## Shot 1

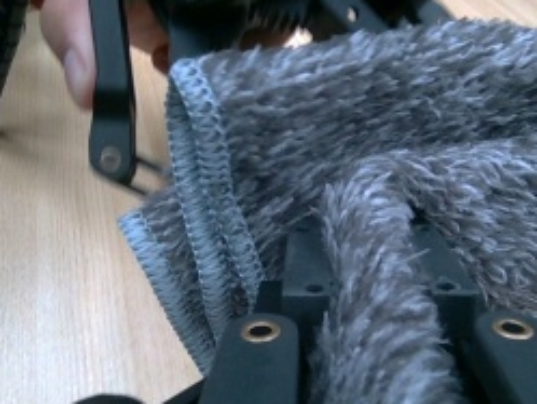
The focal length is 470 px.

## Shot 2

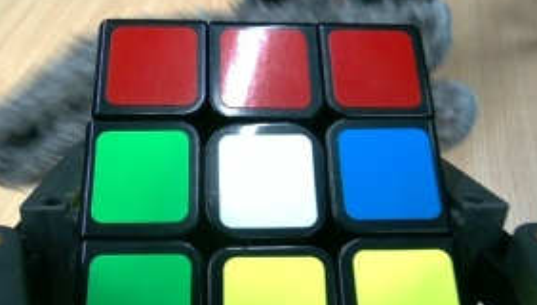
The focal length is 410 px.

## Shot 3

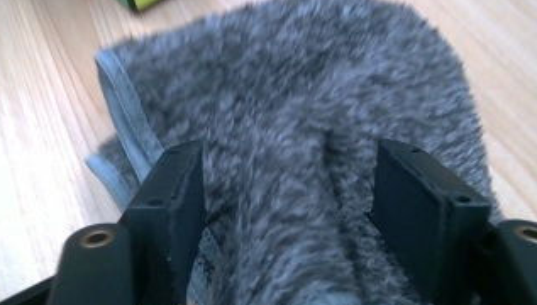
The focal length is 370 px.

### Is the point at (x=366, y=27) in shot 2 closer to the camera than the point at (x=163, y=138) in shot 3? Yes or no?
yes

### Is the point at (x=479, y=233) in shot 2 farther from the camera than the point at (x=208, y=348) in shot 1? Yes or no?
no

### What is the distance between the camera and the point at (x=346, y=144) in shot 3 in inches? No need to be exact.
roughly 4 inches

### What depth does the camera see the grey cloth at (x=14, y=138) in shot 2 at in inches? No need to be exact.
roughly 4 inches

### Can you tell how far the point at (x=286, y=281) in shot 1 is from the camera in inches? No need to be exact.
roughly 3 inches

